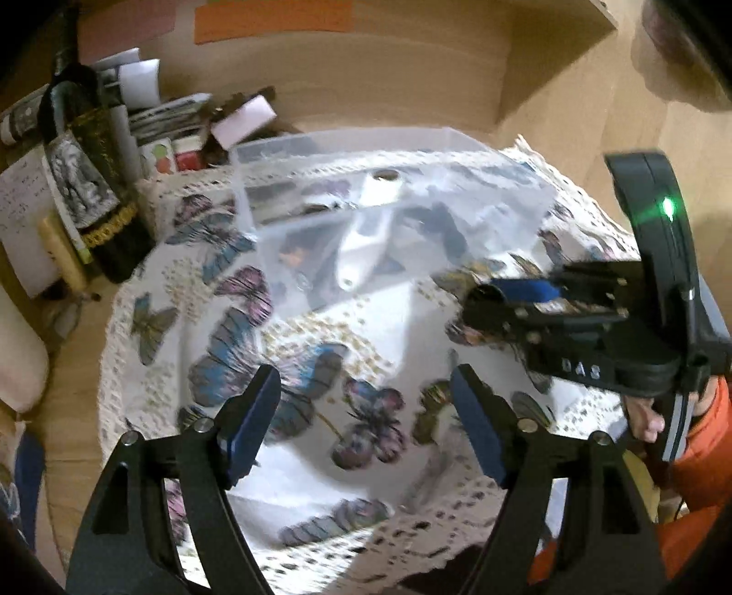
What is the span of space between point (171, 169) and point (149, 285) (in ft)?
0.42

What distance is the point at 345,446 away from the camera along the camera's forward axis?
12.8cm

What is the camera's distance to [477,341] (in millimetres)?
178

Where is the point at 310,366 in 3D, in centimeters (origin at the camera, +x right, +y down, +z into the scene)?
(-3.2, 4.1, 15.8)

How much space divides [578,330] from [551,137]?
42.5cm

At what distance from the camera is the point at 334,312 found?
0.18 metres

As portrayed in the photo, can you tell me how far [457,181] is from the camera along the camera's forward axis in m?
0.33

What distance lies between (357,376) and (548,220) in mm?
324

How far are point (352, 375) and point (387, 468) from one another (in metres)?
0.06

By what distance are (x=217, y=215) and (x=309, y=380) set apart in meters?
0.20

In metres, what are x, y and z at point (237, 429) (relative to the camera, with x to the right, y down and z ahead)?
(-0.038, 0.040, 0.070)

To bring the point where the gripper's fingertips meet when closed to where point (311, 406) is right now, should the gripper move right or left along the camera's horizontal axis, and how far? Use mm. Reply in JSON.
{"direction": "left", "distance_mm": 30}

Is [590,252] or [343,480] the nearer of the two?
[343,480]

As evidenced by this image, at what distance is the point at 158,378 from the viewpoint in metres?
0.13

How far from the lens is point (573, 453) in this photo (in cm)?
5.6

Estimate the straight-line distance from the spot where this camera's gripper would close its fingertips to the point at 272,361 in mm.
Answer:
62

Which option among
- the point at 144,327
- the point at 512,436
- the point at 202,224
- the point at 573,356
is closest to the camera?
the point at 512,436

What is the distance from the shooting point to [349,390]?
0.493 feet

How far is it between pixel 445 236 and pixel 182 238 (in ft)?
0.75

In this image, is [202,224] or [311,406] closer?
[311,406]

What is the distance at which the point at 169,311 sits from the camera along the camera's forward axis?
0.563 ft

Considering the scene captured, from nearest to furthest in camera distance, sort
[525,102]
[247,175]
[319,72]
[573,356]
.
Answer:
1. [573,356]
2. [247,175]
3. [319,72]
4. [525,102]

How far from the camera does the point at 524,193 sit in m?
0.19

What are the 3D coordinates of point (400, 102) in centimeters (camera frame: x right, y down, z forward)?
(5.3, -30.9, 37.0)

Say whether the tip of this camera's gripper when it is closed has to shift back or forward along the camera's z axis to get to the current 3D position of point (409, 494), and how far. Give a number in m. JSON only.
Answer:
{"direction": "back", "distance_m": 0.020}

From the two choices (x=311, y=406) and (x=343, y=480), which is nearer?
(x=343, y=480)

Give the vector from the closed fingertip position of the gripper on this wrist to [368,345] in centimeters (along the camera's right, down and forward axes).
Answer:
(0.2, -0.4, 4.0)
